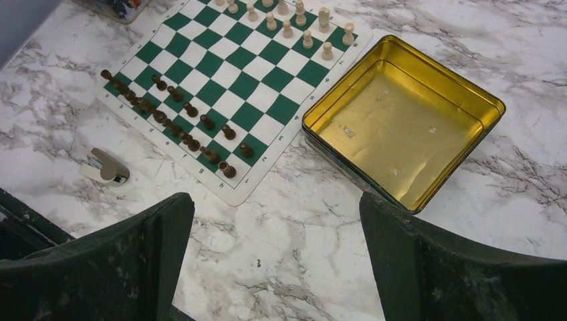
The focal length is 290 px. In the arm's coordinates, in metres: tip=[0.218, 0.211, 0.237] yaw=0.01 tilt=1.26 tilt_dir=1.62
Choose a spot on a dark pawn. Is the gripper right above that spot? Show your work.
Dark pawn: at (247, 150)
Going straight down, the gripper lands at: (306, 245)
Error right in the image ≈ -0.074 m
Error up in the image ≈ 0.123 m
Image right, in the arm's axes = (cos(yaw), sin(yaw)) = (cos(0.01), sin(0.01)) = (1.000, 0.010)
Image up, in the arm's axes = (-sin(yaw), cos(yaw)) = (-0.010, 1.000)
Move = error right * image right + error up * image up = -0.074 * (1.000, 0.010) + 0.123 * (-0.010, 1.000) = (-0.075, 0.122) m
New position = tip + move = (0.218, 0.211) + (-0.075, 0.122) = (0.143, 0.333) m
Distance to move = sqrt((-0.075)^2 + 0.122^2) = 0.143 m
Lined up (within 0.02 m)? 0.143 >= 0.02, so no
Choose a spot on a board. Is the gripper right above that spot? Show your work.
Board: at (245, 73)
Going straight down, the gripper lands at: (306, 245)
Error right in the image ≈ -0.083 m
Error up in the image ≈ 0.256 m
Image right, in the arm's axes = (cos(yaw), sin(yaw)) = (cos(0.01), sin(0.01)) = (1.000, 0.010)
Image up, in the arm's axes = (-sin(yaw), cos(yaw)) = (-0.010, 1.000)
Move = error right * image right + error up * image up = -0.083 * (1.000, 0.010) + 0.256 * (-0.010, 1.000) = (-0.086, 0.255) m
New position = tip + move = (0.218, 0.211) + (-0.086, 0.255) = (0.132, 0.466) m
Distance to move = sqrt((-0.086)^2 + 0.255^2) = 0.269 m
Lined up (within 0.02 m)? 0.269 >= 0.02, so no
